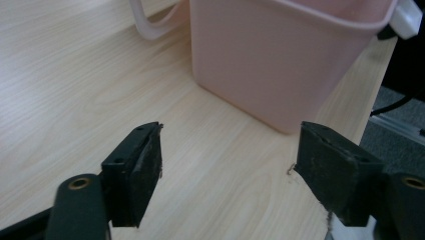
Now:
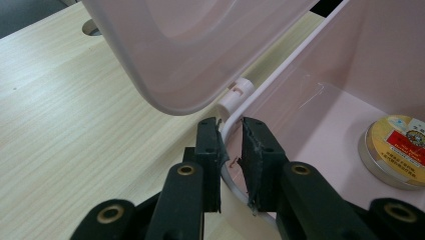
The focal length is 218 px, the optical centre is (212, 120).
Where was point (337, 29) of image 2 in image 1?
out of view
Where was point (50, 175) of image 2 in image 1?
[59, 67]
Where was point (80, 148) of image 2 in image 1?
[83, 53]
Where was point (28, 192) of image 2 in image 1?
[41, 76]
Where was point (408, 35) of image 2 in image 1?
out of view
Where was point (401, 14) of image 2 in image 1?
out of view
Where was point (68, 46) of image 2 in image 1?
out of view
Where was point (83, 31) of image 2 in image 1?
out of view
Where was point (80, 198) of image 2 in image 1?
[85, 78]
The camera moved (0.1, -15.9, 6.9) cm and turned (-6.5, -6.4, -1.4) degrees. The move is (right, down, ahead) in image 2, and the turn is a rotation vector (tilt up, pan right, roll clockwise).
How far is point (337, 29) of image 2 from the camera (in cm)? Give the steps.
Match in image 1: out of view, so can't triangulate
Depth by eye ≈ 18.2 cm
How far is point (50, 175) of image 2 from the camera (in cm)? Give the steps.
Match in image 1: (59, 67)
Lens distortion: small
With the camera's turn undone = (59, 67) rotated by (6.5, 6.4, 1.4) degrees = (90, 41)
Parallax in y = 41 - 175 = -134 px
Pixels from centre = 41 - 120 = -79 px
Depth = (focal length * move down - pixels from centre * move ahead) / parallax = (218 * (-15.9) - (-79) * 6.9) / (-134) = (-3466.2 - (-545.1)) / (-134) = -2921.1 / (-134) = 21.8 cm
